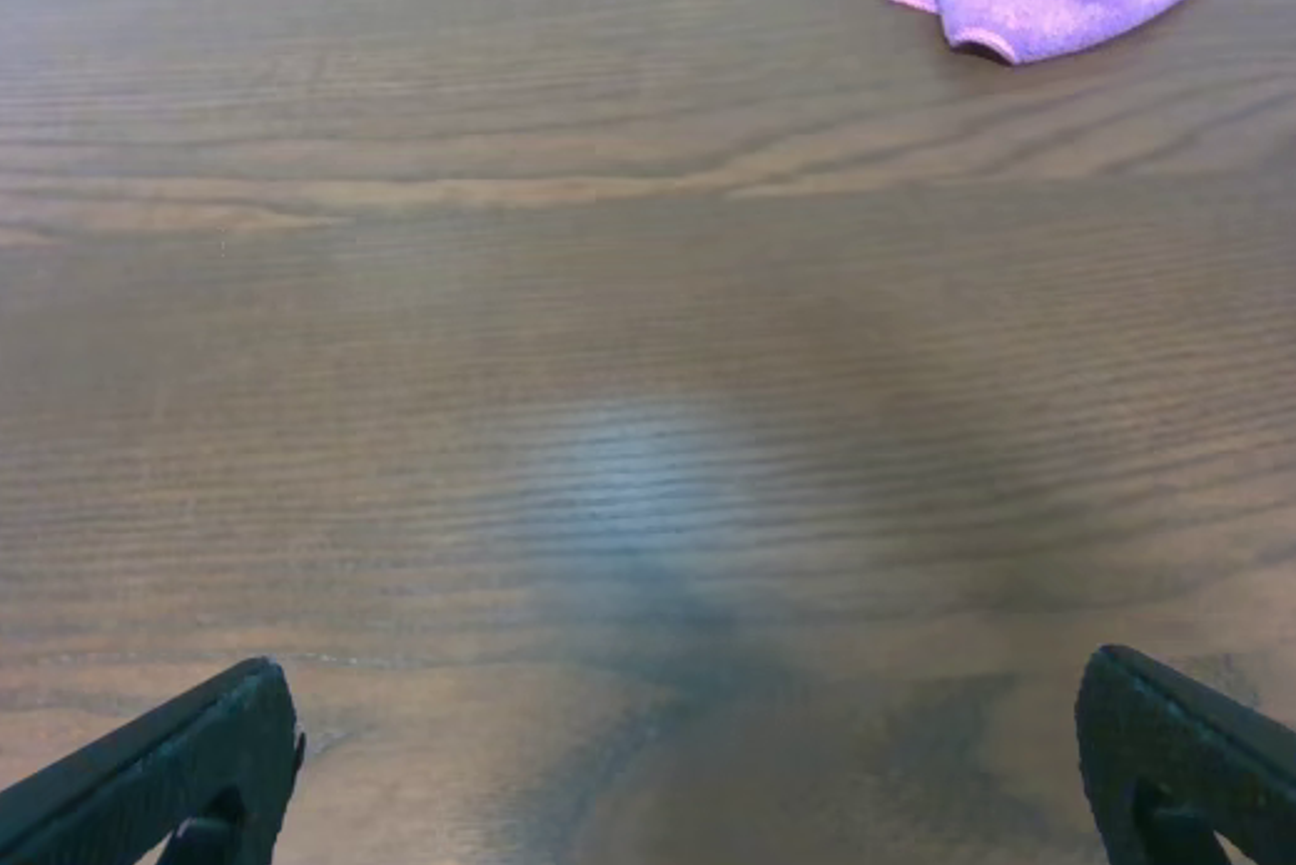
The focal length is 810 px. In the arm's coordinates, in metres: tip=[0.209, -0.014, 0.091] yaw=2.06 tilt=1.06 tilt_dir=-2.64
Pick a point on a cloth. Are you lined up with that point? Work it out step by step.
Cloth: pixel (1033, 16)
Where the gripper would land, going straight down: (673, 851)
Error right in the image ~ 0.152 m
Error up in the image ~ 0.316 m
Image right, in the arm's axes = (cos(yaw), sin(yaw)) = (cos(2.06), sin(2.06)) = (-0.470, 0.883)
Image up, in the arm's axes = (-sin(yaw), cos(yaw)) = (-0.883, -0.470)
Move = error right * image right + error up * image up = 0.152 * (-0.470, 0.883) + 0.316 * (-0.883, -0.470) = (-0.350, -0.014) m
Target = tip + move = (0.209, -0.014) + (-0.350, -0.014) = (-0.141, -0.028) m
Length of the move = sqrt((-0.350)**2 + (-0.014)**2) = 0.350 m
Lined up (within 0.02 m)? 0.350 >= 0.02, so no
